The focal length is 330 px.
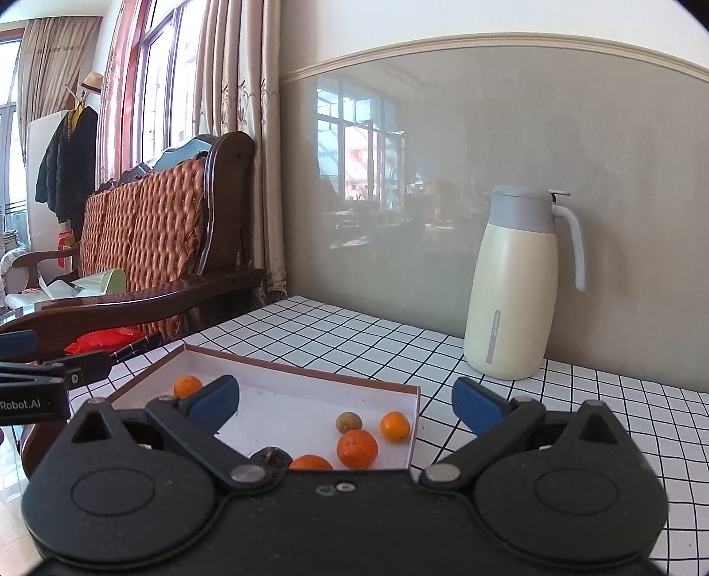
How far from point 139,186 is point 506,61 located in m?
1.138

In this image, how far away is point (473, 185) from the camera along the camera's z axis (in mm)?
524

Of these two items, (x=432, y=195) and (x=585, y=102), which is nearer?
(x=585, y=102)

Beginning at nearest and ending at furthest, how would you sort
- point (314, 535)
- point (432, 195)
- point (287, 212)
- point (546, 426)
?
1. point (314, 535)
2. point (546, 426)
3. point (432, 195)
4. point (287, 212)

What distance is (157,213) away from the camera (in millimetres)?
816

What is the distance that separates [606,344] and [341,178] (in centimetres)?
61.8

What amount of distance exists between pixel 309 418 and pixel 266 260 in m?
0.520

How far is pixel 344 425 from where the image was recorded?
33.4 cm

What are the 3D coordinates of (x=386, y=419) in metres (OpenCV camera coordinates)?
(0.042, 0.124, 0.333)

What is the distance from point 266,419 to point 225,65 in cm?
86.8

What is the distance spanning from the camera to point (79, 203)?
1.602m

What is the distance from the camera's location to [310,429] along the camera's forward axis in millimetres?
349

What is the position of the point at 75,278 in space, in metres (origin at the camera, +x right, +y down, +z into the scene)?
(-1.656, -0.146, 1.517)

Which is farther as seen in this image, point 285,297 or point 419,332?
point 285,297

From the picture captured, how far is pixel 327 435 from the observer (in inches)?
13.39

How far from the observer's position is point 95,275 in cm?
96.5

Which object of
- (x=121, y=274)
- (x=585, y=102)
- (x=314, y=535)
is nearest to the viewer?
(x=314, y=535)

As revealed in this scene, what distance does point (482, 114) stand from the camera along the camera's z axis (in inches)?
18.66

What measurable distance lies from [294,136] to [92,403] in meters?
0.781

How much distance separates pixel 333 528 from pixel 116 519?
1.45 inches

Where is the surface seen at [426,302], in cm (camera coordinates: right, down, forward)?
(15.6, 0.2, 63.7)

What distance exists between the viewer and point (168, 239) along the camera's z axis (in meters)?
0.760

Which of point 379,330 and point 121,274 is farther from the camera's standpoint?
point 121,274
